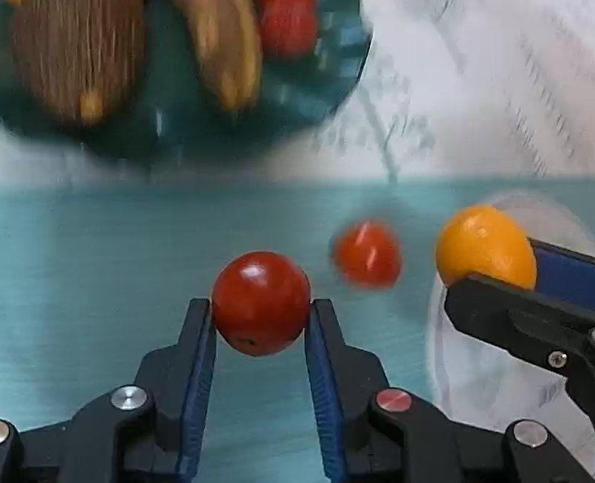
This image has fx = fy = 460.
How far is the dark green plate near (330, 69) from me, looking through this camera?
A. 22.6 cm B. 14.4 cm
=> A.
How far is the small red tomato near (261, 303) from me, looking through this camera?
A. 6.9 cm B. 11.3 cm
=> B.
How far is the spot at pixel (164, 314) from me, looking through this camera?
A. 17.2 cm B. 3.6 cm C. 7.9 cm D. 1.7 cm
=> A.
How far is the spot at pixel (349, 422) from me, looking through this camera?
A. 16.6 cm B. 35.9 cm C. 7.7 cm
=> C.
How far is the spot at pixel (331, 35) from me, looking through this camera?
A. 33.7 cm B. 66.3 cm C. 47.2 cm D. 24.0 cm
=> D.
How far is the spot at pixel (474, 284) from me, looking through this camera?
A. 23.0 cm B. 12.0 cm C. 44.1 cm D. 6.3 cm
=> B.
